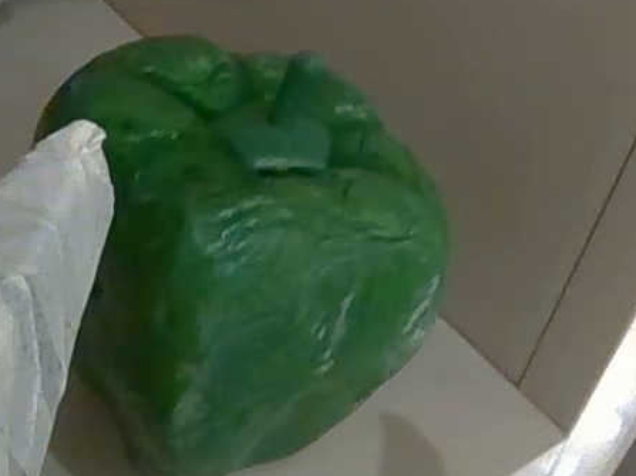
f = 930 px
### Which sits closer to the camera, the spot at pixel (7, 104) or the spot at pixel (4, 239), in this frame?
the spot at pixel (4, 239)

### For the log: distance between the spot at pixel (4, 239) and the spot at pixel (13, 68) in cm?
~23.9 centimeters

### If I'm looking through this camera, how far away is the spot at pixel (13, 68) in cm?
~32.5 centimeters

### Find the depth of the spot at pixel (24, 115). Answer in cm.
~30.8 centimeters

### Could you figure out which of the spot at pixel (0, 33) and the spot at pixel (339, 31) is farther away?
the spot at pixel (0, 33)

